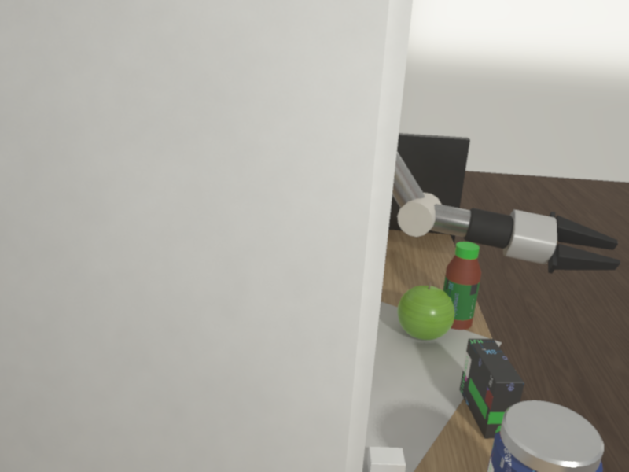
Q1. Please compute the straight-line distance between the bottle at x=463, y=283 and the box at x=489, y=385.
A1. Approx. 8.1 inches.

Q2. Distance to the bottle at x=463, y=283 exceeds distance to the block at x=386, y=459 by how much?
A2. Approx. 9.2 inches.

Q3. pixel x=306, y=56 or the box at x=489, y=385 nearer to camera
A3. Pixel x=306, y=56.

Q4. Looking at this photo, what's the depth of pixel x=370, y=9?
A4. Approx. 8.1 inches.

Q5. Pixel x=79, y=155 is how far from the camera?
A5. Approx. 9.2 inches.

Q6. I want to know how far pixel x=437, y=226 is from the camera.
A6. Approx. 32.6 inches.

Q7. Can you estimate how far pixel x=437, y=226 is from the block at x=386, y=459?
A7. Approx. 15.8 inches.

